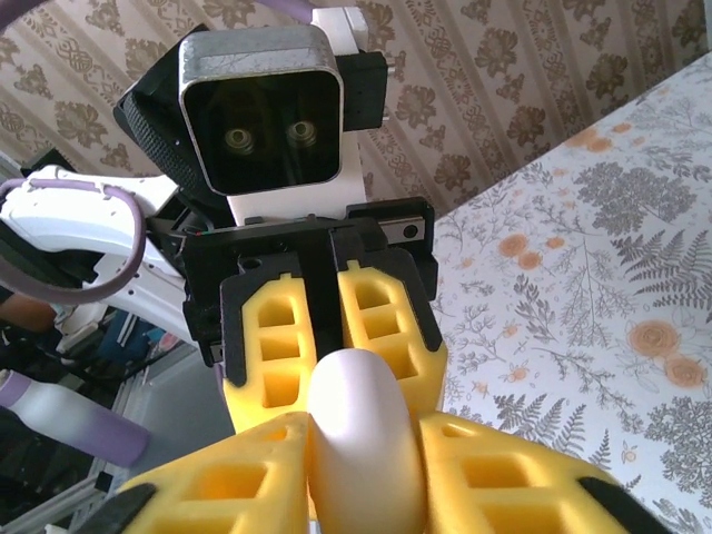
camera distance difference the surface at (145, 352) vs the surface at (466, 368) = 0.487 metres
depth at the surface at (613, 318) = 0.447 metres
measured depth of the surface at (21, 244) = 0.366 metres
dist the surface at (145, 352) to the surface at (466, 368) = 0.792 metres
